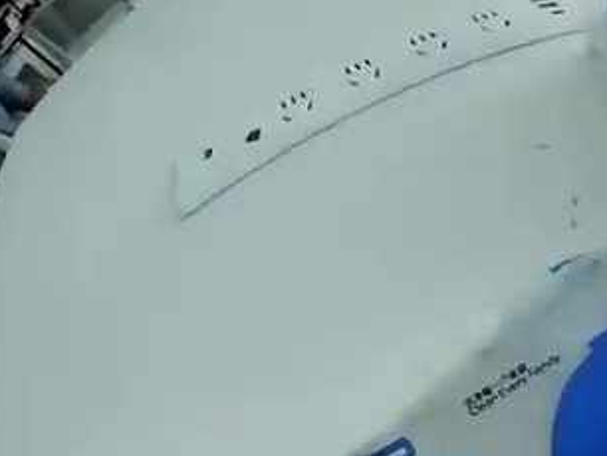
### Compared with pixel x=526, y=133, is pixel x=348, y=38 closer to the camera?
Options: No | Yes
No

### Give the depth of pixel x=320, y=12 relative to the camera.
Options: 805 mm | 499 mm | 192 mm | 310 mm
310 mm

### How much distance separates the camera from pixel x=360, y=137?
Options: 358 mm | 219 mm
219 mm

